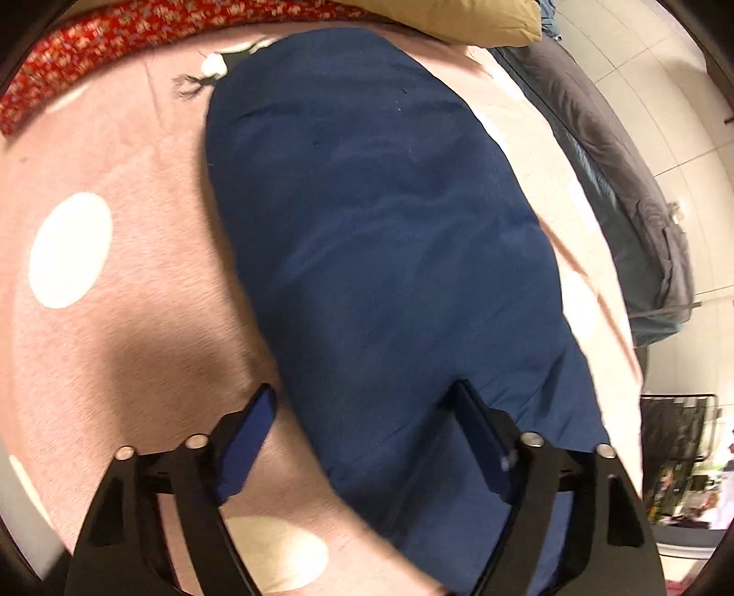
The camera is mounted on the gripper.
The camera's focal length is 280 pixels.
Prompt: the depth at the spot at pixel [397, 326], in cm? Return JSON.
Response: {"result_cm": 11.2}

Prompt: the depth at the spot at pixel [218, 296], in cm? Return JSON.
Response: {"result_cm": 12.2}

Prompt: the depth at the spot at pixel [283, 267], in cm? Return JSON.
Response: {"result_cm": 10.6}

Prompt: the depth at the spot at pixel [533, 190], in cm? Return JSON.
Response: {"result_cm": 22.6}

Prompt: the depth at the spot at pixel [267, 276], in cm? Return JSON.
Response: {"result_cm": 10.7}

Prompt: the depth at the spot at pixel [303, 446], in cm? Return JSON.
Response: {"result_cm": 12.5}

